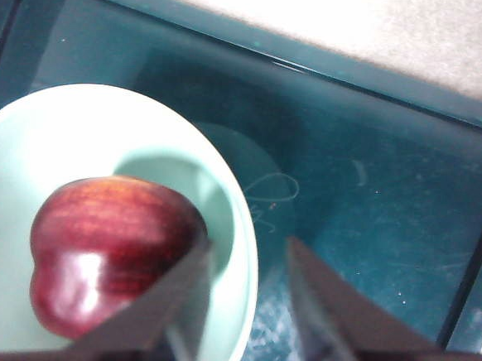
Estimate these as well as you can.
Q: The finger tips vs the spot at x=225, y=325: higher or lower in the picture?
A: higher
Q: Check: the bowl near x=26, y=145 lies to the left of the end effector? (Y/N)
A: Y
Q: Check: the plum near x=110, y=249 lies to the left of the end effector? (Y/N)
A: Y
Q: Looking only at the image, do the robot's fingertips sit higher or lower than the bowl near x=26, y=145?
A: lower
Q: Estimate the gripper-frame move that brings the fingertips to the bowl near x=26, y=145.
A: left by 8.3 cm, up by 2.8 cm, forward by 2.7 cm
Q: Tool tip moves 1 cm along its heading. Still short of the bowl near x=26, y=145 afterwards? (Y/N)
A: Y
